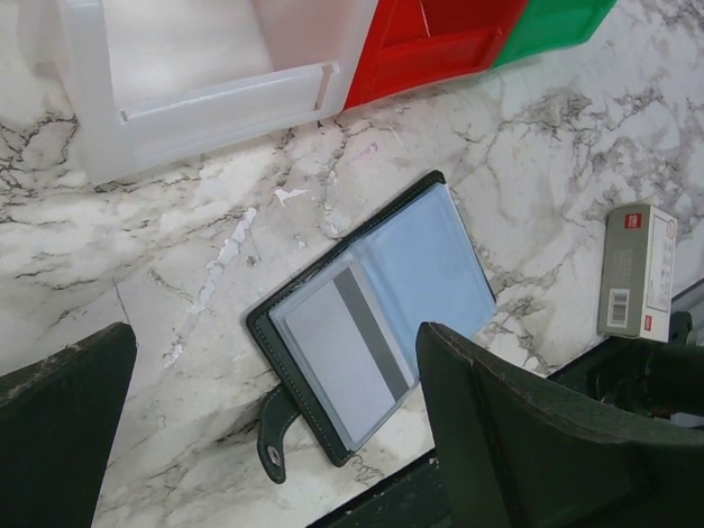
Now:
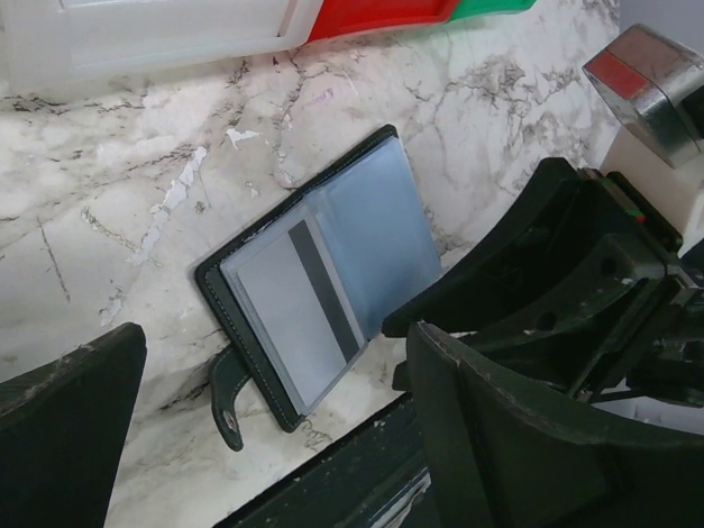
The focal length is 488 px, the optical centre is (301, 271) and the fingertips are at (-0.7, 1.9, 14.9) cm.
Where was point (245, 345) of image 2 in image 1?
[293, 384]
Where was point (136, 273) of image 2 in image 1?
[194, 321]
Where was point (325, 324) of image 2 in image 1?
[372, 364]
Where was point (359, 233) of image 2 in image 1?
[406, 277]
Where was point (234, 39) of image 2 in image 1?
[275, 118]
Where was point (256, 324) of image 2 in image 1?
[303, 364]
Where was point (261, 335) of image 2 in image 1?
[308, 375]
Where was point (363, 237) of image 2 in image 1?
[410, 281]
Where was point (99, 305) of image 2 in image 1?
[163, 349]
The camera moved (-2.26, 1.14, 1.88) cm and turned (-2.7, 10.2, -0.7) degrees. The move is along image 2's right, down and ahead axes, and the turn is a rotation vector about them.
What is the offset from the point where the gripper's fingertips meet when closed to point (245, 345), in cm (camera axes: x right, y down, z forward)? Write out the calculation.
Same point in image 1: (293, 384)
Lens distortion: small
With the camera's turn undone = (293, 384) rotated by (2.7, -10.2, 0.7) degrees = (204, 361)
Disparity in x = 204 − 245 = -41 px
Pixels from centre = 204 − 301 = -97 px
Depth = (focal length × move right − pixels from centre × move ahead) / disparity = (488 × (-2.26) − (-97) × 1.88) / (-41) = (-1102.88 − (-182.36)) / (-41) = -920.52 / (-41) = 22.5 cm
Right of the camera = (x − centre x) × depth / focal length = (245 − 301) × 22.5 / 488 = -2.6 cm
Down from the camera = (y − centre y) × depth / focal length = (345 − 271) × 22.5 / 488 = 3.4 cm
Offset = (right, down, depth) − fingertips = (-2.6, 3.4, 22.5) − (-0.7, 1.9, 14.9) = (-1.9, 1.5, 7.6) cm
Between the fingers? no
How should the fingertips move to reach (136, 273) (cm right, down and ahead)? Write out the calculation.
Same point in image 1: (194, 321)
Lens distortion: small
With the camera's turn undone = (194, 321) rotated by (2.7, -10.2, 0.7) degrees = (98, 298)
Disparity in x = 98 − 136 = -38 px
Pixels from centre = 98 − 301 = -203 px
Depth = (focal length × move right − pixels from centre × move ahead) / disparity = (488 × (-2.26) − (-203) × 1.88) / (-38) = (-1102.88 − (-381.64)) / (-38) = -721.24 / (-38) = 19.0 cm
Right of the camera = (x − centre x) × depth / focal length = (136 − 301) × 19.0 / 488 = -6.4 cm
Down from the camera = (y − centre y) × depth / focal length = (273 − 271) × 19.0 / 488 = 0.1 cm
Offset = (right, down, depth) − fingertips = (-6.4, 0.1, 19.0) − (-0.7, 1.9, 14.9) = (-5.7, -1.8, 4.1) cm
Between the fingers? no
